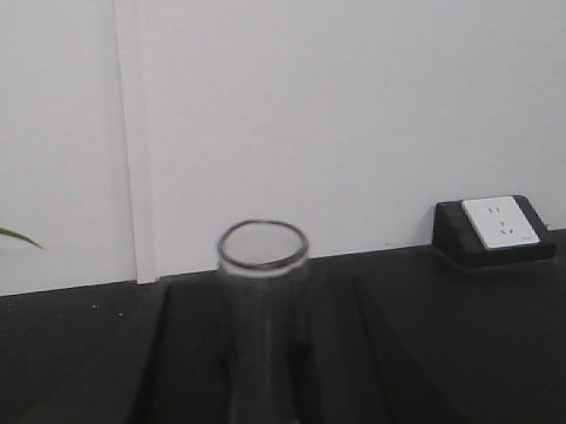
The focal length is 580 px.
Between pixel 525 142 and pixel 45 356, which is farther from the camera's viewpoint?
pixel 525 142

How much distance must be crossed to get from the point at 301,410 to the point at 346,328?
0.017 meters

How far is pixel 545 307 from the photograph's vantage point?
2.421 feet

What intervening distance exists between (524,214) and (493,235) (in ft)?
0.240

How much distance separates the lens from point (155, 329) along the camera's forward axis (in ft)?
0.325

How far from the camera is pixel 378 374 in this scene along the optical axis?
0.090 metres

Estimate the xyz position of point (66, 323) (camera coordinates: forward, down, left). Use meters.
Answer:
(0.682, 0.130, 0.253)

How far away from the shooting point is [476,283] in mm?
793

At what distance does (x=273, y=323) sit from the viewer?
0.333 feet

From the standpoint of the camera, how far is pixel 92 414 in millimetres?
76

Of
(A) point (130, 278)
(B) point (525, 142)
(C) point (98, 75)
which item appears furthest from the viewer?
(B) point (525, 142)

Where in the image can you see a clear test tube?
(263,273)

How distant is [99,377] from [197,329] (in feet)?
0.068

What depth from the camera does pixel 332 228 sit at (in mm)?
851

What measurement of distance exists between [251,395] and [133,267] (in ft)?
2.305

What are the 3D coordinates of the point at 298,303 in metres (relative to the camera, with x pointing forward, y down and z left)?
(0.103, 0.016, -0.003)

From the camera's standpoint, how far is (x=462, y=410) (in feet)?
1.843
